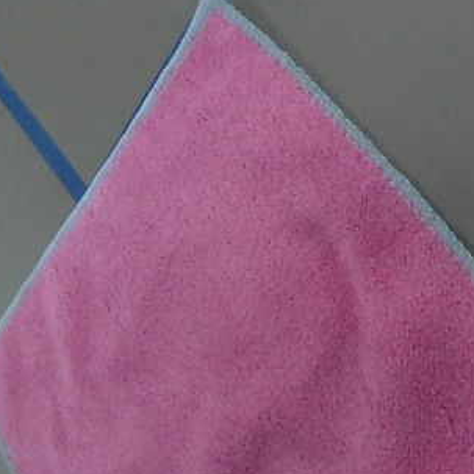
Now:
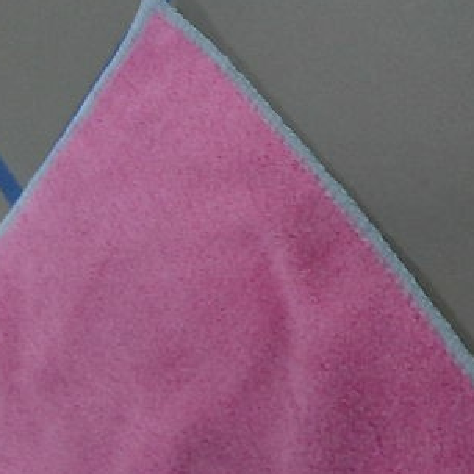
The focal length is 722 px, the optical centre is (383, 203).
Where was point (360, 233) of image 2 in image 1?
[426, 222]
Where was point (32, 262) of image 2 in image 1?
[99, 256]
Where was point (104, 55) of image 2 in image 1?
[162, 54]
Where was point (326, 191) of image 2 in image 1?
[390, 182]
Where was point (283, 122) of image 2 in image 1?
[344, 116]
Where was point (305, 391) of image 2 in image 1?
[376, 376]
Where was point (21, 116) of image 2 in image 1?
[82, 116]
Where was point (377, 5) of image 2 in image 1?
out of view
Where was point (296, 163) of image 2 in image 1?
[359, 156]
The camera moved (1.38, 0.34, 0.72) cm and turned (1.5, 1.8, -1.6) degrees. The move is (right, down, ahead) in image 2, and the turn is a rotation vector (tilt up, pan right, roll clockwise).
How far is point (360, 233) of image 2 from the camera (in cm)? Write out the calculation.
Match in image 1: (426, 222)
Lens distortion: small
Corrected for the turn = (426, 222) rotated by (-1.5, -1.8, 1.6) degrees = (402, 242)
Disparity in x = 402 − 360 = 42 px
Pixels from centre = 402 − 383 = 19 px
Depth = (focal length × move right − pixels from centre × move ahead) / disparity = (722 × 1.38 − 19 × 0.72) / 42 = (996.36 − 13.68) / 42 = 982.68 / 42 = 23.4 cm
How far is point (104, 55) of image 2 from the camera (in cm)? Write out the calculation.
Match in image 1: (162, 54)
Lens distortion: small
Corrected for the turn = (162, 54) rotated by (-1.5, -1.8, 1.6) degrees = (142, 66)
Disparity in x = 142 − 104 = 38 px
Pixels from centre = 142 − 383 = -241 px
Depth = (focal length × move right − pixels from centre × move ahead) / disparity = (722 × 1.38 − (-241) × 0.72) / 38 = (996.36 − (-173.52)) / 38 = 1169.88 / 38 = 30.8 cm
